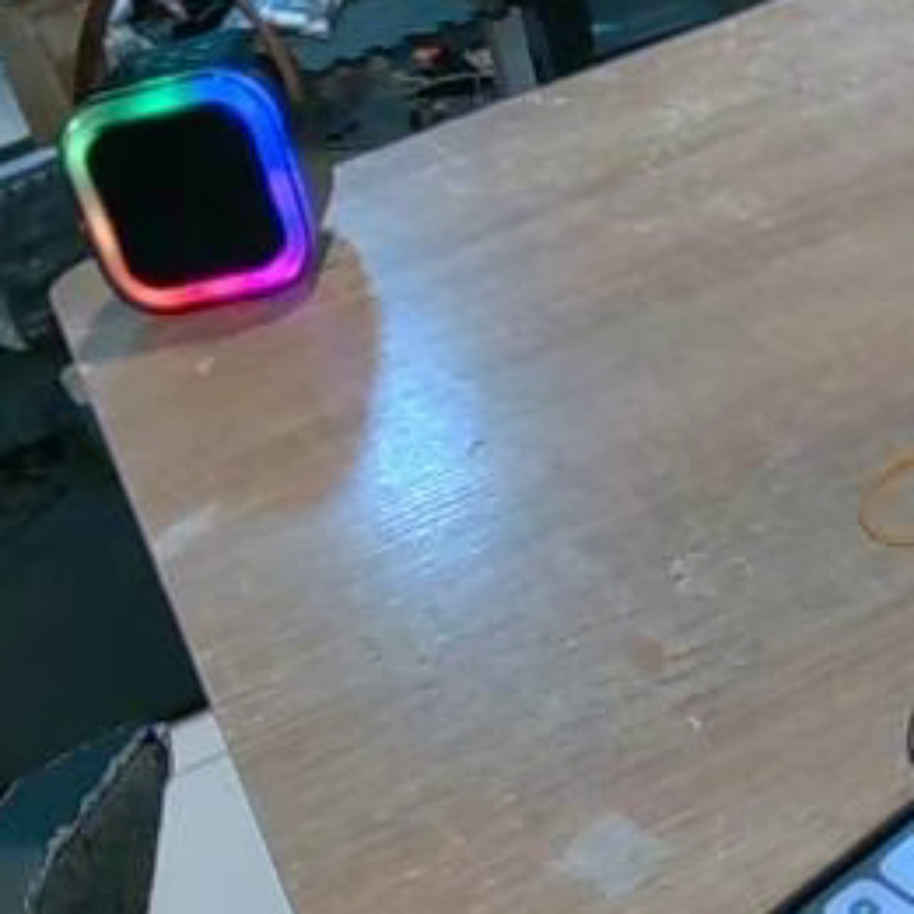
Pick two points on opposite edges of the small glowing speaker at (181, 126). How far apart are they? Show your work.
Actual size ≈ 8.7 cm
Endpoints: (64, 163), (298, 91)
Size in the image = √((298 - 64)² + (163 - 91)²) = 245 px
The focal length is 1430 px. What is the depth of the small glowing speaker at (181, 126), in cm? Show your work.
Distance = focal length × actual size / size in the image = 1430 × 8.7 / 245 = 50.8 cm
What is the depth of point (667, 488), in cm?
35.7
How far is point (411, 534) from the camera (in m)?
0.371
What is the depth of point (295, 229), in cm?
51.0
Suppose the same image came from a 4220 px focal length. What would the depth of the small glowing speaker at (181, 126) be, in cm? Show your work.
Distance = focal length × actual size / size in the image = 4220 × 8.7 / 245 = 149.9 cm
